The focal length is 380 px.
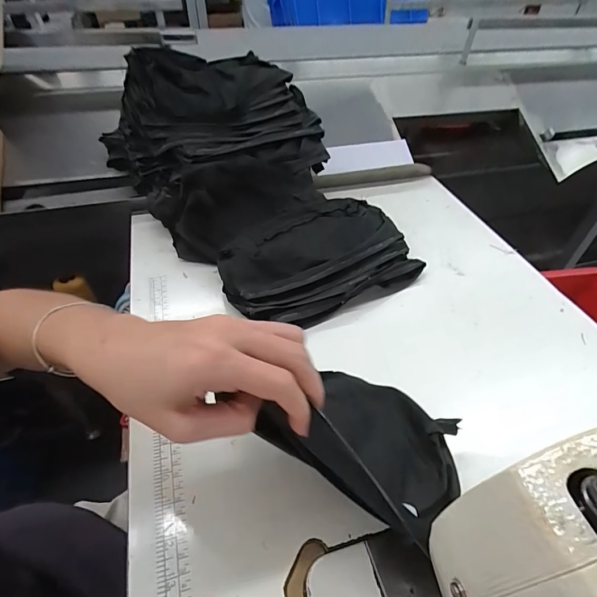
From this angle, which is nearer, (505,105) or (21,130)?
(21,130)

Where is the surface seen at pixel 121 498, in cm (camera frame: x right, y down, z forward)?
(-21.0, 23.6, 44.7)

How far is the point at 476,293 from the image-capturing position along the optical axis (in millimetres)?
491

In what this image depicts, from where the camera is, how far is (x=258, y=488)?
313 mm

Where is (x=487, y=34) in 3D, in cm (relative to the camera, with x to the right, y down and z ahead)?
(50.6, -70.6, 101.2)

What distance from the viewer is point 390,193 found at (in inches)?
26.66

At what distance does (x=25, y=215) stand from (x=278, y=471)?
0.525 metres

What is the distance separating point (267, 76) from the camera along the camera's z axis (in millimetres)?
647

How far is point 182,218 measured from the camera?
0.491 metres

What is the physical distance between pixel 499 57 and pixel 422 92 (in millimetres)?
220

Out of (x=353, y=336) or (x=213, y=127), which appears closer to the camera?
(x=353, y=336)

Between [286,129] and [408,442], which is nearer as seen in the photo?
[408,442]

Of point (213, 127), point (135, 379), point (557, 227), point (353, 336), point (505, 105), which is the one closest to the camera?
point (135, 379)

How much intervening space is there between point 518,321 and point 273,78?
534 mm

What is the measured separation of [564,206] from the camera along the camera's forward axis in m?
1.266

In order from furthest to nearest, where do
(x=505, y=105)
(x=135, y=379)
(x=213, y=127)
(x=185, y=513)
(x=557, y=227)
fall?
(x=557, y=227) → (x=505, y=105) → (x=213, y=127) → (x=185, y=513) → (x=135, y=379)

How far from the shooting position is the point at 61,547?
0.380 meters

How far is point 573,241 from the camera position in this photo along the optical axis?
3.998ft

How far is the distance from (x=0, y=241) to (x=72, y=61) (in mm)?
558

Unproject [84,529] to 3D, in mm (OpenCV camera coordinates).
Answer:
(-220, 238, 389)

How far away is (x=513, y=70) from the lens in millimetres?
1055

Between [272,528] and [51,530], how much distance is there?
0.252 meters

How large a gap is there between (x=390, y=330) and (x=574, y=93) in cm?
109.0
